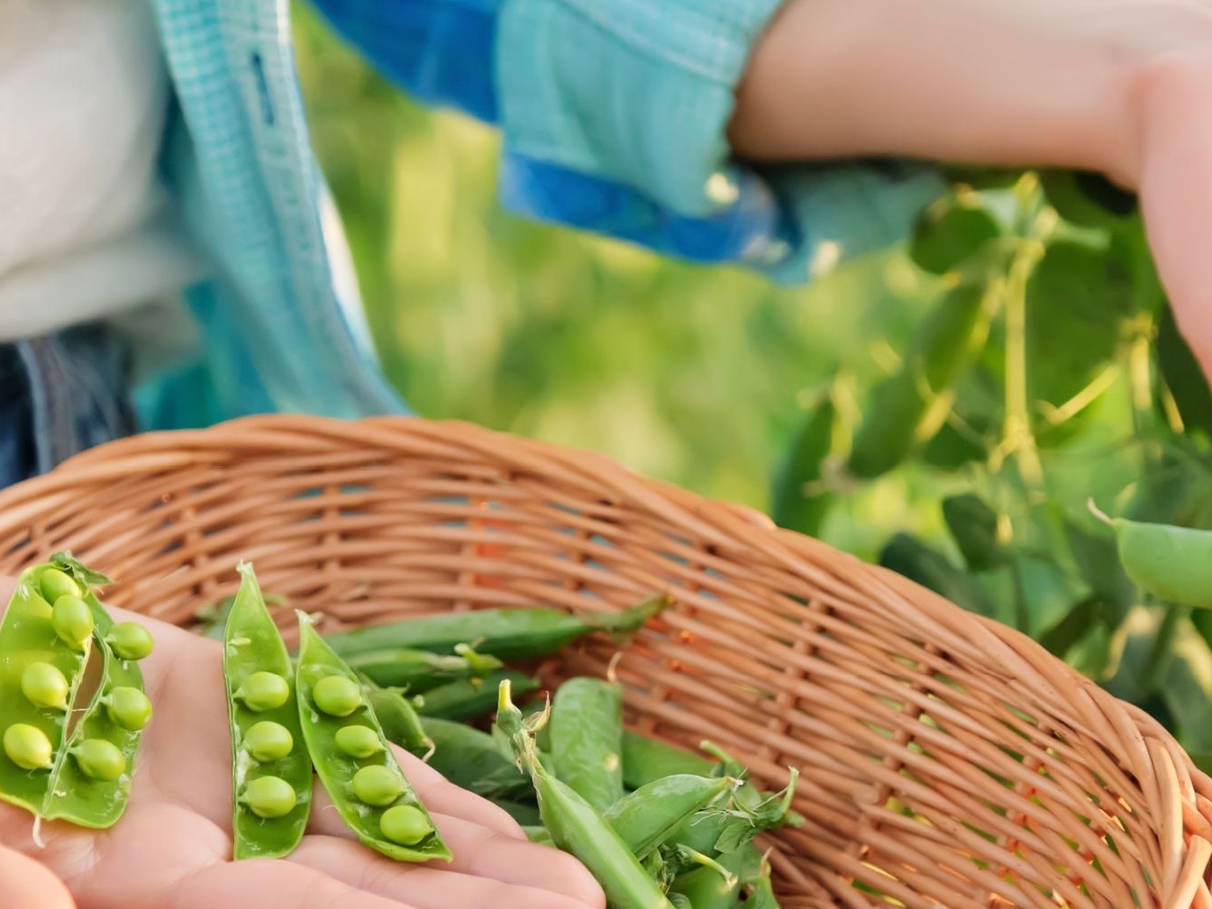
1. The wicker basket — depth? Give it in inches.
The wicker basket sits about 20.5 inches away.
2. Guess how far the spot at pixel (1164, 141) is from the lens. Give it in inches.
Estimated at 20.1 inches.
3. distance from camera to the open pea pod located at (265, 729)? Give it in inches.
Around 17.3 inches.
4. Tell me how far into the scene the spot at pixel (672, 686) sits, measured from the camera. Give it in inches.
Estimated at 21.0 inches.
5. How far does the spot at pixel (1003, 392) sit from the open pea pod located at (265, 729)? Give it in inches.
Close to 9.0 inches.
